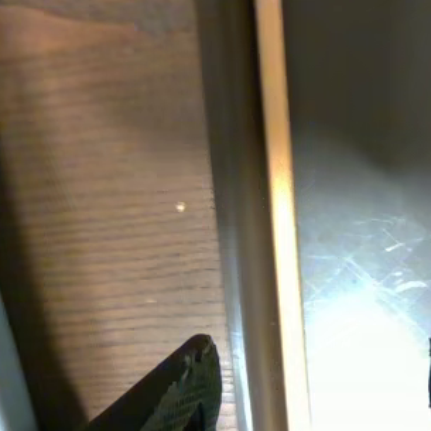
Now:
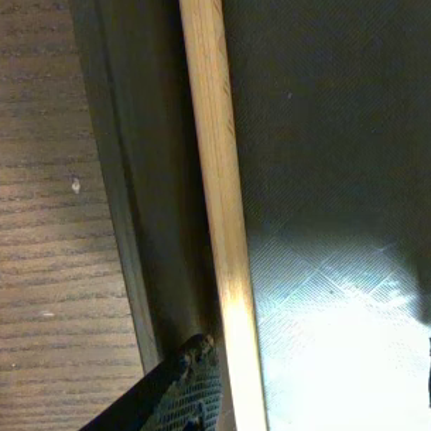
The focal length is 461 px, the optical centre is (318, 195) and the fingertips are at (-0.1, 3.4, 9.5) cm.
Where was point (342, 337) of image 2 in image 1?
[362, 316]
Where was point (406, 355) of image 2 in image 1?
[408, 330]
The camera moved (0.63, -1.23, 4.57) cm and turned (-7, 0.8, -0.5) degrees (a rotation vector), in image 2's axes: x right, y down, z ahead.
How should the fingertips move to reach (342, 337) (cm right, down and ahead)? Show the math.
In image 1: (362, 316)
Lens distortion: small
Corrected for the turn = (362, 316) rotated by (7, -0.8, 0.5) degrees = (354, 258)
Shift in y = 258 - 337 = -79 px
Pixels from centre = 258 - 195 = 63 px
Depth = (focal length * move down - pixels from centre * move ahead) / shift = (461 * (-1.23) - 63 * 4.57) / (-79) = (-567.03 - 287.91) / (-79) = -854.94 / (-79) = 10.8 cm
Right of the camera = (x - centre x) * depth / focal length = (342 - 318) * 10.8 / 461 = 0.6 cm
Down from the camera = (y - centre y) * depth / focal length = (337 - 195) * 10.8 / 461 = 3.3 cm
From the fingertips = (right, down, depth) - fingertips = (0.6, 3.3, 10.8) - (-0.1, 3.4, 9.5) = (0.7, -0.1, 1.3) cm
Would closing now pinch that exact spot? maybe
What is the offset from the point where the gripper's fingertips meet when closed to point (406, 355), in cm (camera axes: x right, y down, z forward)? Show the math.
In image 1: (408, 330)
Lens distortion: small
Corrected for the turn = (408, 330) rotated by (7, -0.8, 0.5) degrees = (398, 271)
Shift in y = 271 - 355 = -84 px
Pixels from centre = 271 - 195 = 76 px
Depth = (focal length * move down - pixels from centre * move ahead) / shift = (461 * (-1.23) - 76 * 4.57) / (-84) = (-567.03 - 347.32) / (-84) = -914.35 / (-84) = 10.9 cm
Right of the camera = (x - centre x) * depth / focal length = (406 - 318) * 10.9 / 461 = 2.1 cm
Down from the camera = (y - centre y) * depth / focal length = (355 - 195) * 10.9 / 461 = 3.8 cm
From the fingertips = (right, down, depth) - fingertips = (2.1, 3.8, 10.9) - (-0.1, 3.4, 9.5) = (2.2, 0.4, 1.4) cm
Would closing now pinch that exact spot? maybe
